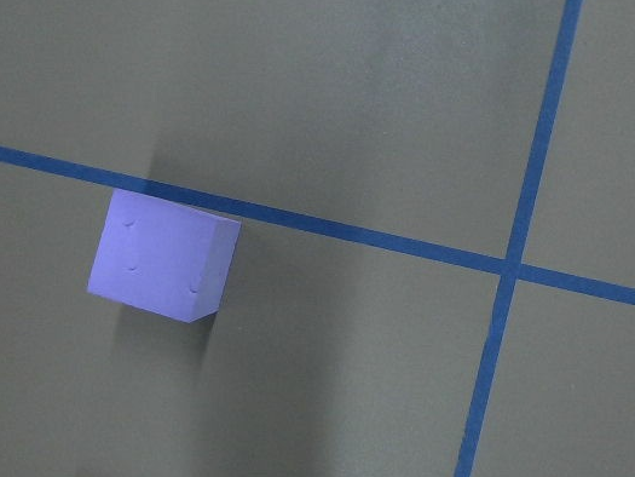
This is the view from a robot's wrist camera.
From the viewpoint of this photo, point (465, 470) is 35.2 cm away.
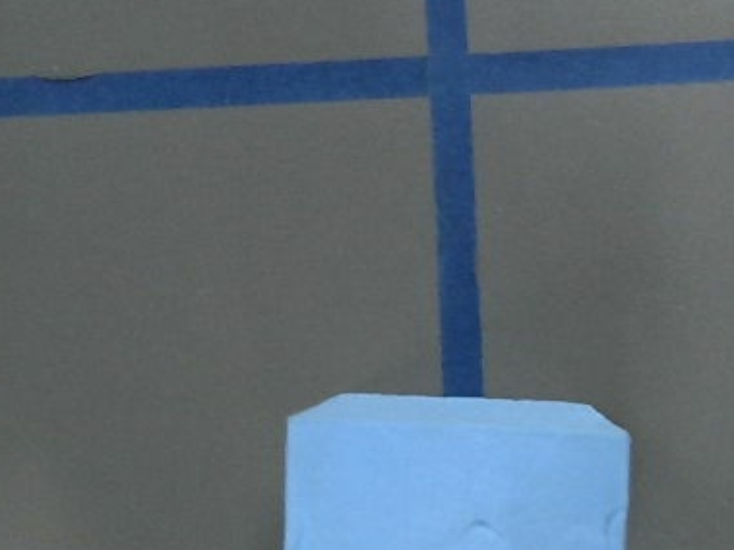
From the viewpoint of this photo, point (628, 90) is 21.2 cm away.
